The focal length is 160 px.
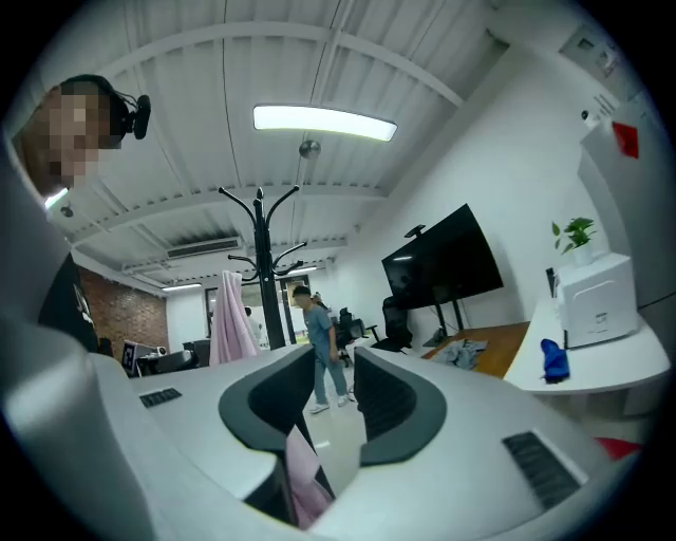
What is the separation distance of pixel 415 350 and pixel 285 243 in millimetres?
3286

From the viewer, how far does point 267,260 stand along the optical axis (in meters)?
0.518

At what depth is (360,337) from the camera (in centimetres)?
328.0

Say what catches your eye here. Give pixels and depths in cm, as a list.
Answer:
- coat rack (261, 265): 51.0 cm
- pink garment (230, 322): 37.2 cm

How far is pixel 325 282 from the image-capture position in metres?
4.894

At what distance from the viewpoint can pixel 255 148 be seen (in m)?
1.345

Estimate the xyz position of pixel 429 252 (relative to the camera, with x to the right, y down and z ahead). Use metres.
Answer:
(0.922, -0.161, 1.404)

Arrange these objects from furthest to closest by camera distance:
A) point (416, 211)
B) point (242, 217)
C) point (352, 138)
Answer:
point (242, 217), point (416, 211), point (352, 138)

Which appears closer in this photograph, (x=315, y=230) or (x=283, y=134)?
(x=283, y=134)

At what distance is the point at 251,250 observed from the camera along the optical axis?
319.7 cm

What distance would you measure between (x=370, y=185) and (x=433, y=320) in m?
2.170

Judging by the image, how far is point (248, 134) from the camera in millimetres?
1177

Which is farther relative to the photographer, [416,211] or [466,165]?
[416,211]

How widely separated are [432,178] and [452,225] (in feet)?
2.858

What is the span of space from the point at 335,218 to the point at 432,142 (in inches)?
80.52

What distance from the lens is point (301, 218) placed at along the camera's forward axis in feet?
9.111

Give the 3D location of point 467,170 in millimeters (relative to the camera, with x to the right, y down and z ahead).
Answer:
(1342, -987, 1173)

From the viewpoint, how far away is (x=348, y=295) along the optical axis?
4.434m
